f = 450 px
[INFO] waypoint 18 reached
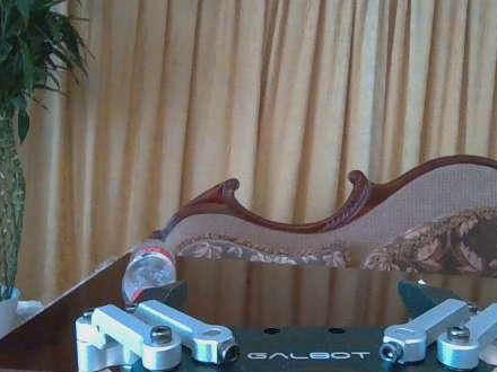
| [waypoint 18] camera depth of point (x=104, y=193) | 2.53 m |
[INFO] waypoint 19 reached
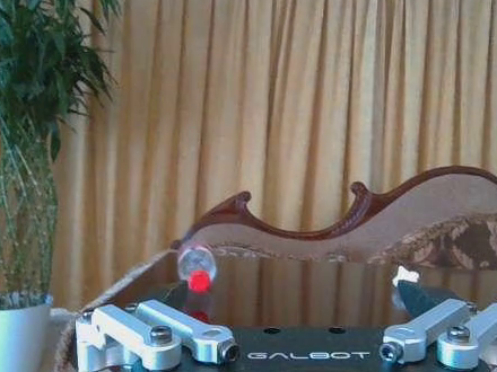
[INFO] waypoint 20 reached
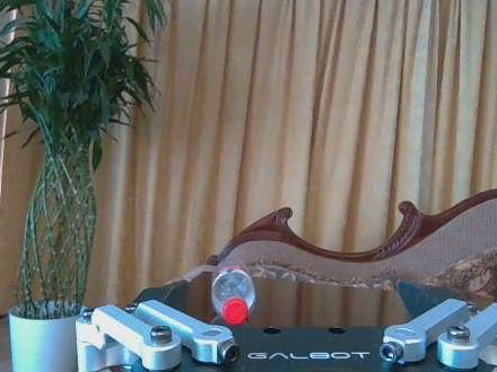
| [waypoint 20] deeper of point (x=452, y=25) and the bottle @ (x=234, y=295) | point (x=452, y=25) |
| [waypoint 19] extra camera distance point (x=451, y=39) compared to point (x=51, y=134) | 0.37 m |
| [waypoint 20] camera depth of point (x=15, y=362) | 1.98 m |
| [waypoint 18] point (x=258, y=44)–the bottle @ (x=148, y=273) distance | 2.13 m |
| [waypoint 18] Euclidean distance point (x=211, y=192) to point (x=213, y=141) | 0.59 m |
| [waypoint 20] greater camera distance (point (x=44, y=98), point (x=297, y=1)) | point (x=297, y=1) |
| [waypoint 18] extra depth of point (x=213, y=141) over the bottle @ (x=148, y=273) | 1.98 m |
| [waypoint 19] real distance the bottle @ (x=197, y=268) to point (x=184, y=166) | 2.07 m |
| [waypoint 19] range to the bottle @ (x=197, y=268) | 0.69 m |
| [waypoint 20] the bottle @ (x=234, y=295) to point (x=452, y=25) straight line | 2.49 m |
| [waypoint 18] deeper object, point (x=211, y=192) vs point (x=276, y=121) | point (x=276, y=121) |
